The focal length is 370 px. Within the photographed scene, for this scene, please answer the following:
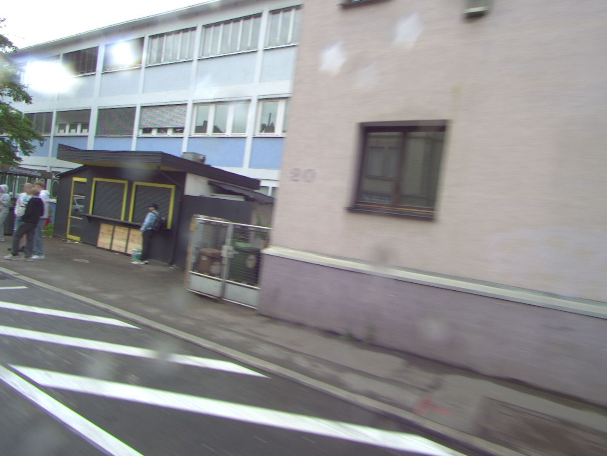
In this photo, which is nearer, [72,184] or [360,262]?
[360,262]

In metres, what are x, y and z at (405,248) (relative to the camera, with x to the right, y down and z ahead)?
(1.48, 0.29, 5.41)

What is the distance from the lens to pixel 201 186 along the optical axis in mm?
11395

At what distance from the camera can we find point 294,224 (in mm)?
6415

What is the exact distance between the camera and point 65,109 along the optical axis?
73.4 feet

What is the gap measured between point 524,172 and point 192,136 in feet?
48.6

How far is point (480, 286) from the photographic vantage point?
4823 millimetres

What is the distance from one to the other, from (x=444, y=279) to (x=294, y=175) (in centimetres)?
295

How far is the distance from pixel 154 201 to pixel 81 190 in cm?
579

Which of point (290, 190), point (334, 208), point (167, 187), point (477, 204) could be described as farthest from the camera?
point (167, 187)

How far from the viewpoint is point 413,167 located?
32.0 ft

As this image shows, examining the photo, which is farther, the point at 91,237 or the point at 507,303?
the point at 91,237

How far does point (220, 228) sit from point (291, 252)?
186cm

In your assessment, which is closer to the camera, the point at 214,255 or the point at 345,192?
the point at 345,192

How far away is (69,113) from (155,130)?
797cm

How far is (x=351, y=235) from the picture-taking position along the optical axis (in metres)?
5.87

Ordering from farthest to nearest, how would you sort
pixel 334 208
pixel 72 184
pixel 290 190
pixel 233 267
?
pixel 72 184, pixel 233 267, pixel 290 190, pixel 334 208

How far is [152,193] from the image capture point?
38.3 ft

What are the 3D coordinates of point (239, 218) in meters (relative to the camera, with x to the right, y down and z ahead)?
(-1.64, -0.23, 9.73)

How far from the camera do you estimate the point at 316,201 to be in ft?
20.5

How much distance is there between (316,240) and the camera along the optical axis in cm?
621

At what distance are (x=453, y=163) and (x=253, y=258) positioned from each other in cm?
496

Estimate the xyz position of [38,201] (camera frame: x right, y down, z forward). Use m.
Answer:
(-6.25, -0.60, 9.00)
